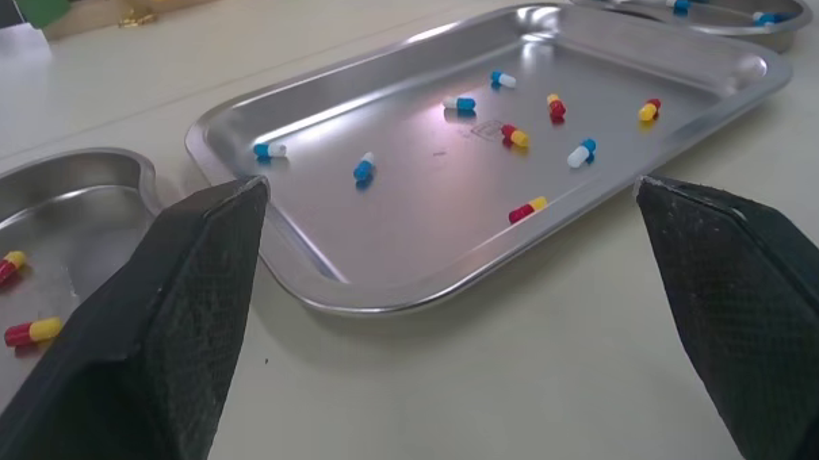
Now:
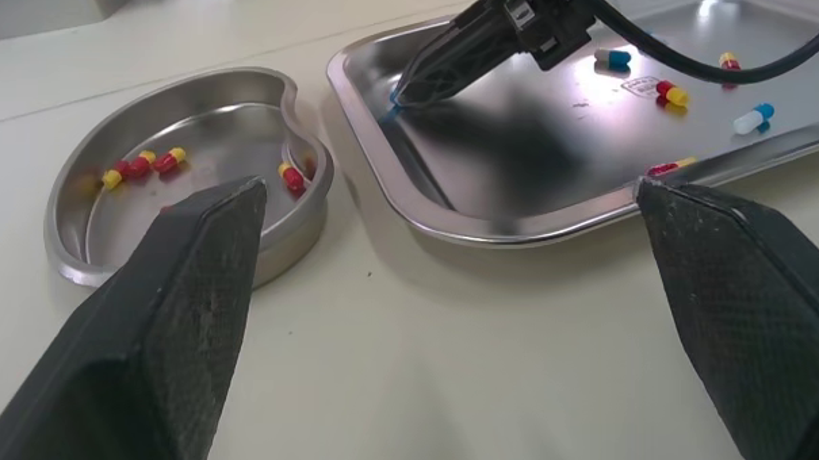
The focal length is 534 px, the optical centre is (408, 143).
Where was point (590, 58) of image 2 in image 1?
[440, 107]
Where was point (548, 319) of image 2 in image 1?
[447, 372]
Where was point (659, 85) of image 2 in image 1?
[504, 128]
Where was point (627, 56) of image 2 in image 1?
[472, 101]
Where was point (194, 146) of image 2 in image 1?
[31, 245]
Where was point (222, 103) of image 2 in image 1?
[64, 189]
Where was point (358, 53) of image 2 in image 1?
[217, 121]
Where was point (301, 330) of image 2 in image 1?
hidden
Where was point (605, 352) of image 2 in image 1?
[500, 392]
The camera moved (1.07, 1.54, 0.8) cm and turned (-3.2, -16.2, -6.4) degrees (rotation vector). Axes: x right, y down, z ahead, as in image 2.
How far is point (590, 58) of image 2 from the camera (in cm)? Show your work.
Match in image 1: (440, 107)
Lens distortion: small
With the camera's turn undone = (440, 107) rotated by (3.2, 16.2, 6.4) degrees = (605, 87)
Parallax in y = 87 - 58 = 29 px
Pixels from centre = 87 - 143 = -56 px
Depth = (focal length · move down - pixels from centre · move ahead) / parallax = (534 · 1.54 - (-56) · 0.8) / 29 = (822.36 - (-44.8)) / 29 = 867.16 / 29 = 29.9 cm
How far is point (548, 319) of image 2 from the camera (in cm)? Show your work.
Match in image 1: (447, 372)
Lens distortion: small
With the camera's turn undone = (447, 372) rotated by (3.2, 16.2, 6.4) degrees = (577, 361)
Parallax in y = 361 - 319 = 42 px
Pixels from centre = 361 - 143 = 218 px
Depth = (focal length · move down - pixels from centre · move ahead) / parallax = (534 · 1.54 - 218 · 0.8) / 42 = (822.36 - 174.4) / 42 = 647.96 / 42 = 15.4 cm
